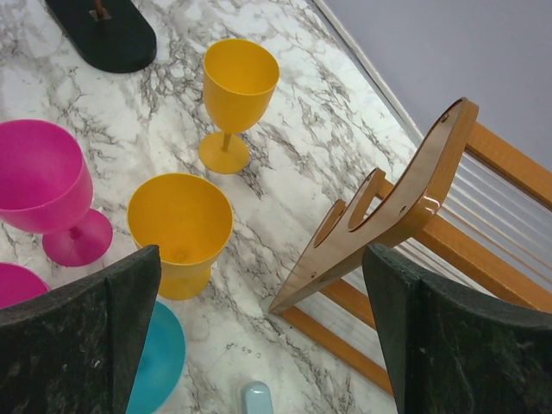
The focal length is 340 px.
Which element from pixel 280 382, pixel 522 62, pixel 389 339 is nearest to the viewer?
pixel 389 339

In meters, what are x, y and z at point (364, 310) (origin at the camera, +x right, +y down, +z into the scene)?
(0.074, 0.087, 0.288)

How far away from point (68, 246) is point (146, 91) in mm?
260

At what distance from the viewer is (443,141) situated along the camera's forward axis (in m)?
0.19

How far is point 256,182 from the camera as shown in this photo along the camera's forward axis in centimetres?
50.2

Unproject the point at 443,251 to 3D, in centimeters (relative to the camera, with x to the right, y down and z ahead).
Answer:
(8.4, 2.2, 17.1)

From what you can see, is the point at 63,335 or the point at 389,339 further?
the point at 389,339

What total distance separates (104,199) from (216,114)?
185mm

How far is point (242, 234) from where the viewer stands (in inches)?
18.17

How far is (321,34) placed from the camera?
693 mm

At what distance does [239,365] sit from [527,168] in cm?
34.0

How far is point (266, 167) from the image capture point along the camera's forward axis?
51.8 cm

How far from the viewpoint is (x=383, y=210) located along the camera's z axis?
0.22 m

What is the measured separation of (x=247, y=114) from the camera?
37.8cm

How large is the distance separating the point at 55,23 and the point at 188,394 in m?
0.58

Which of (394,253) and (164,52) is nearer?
(394,253)

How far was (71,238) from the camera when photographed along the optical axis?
39.4 cm

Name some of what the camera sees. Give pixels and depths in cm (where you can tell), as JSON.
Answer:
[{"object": "glass", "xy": [179, 226]}, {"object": "wooden rack", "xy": [406, 208], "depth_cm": 17.6}]
